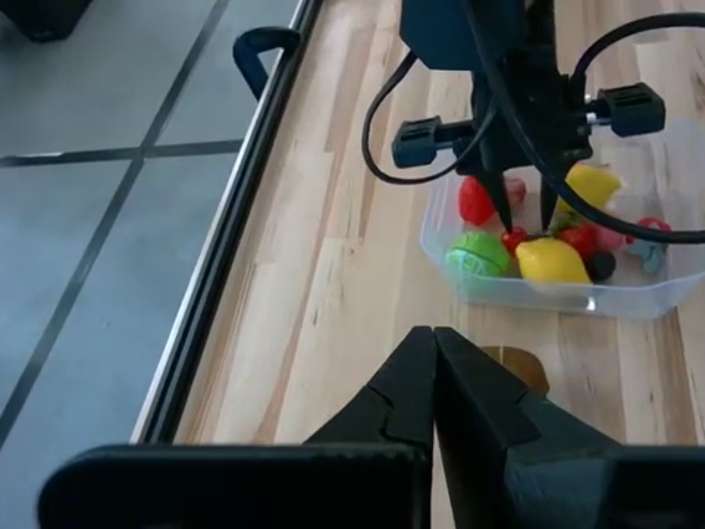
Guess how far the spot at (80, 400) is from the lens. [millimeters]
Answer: ~1515mm
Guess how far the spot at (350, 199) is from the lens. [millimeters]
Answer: ~489mm
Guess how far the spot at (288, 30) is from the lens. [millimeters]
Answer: ~650mm
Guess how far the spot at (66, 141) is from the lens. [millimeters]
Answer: ~2254mm
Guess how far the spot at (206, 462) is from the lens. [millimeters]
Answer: ~35mm
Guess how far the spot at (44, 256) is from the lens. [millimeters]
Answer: ~1899mm
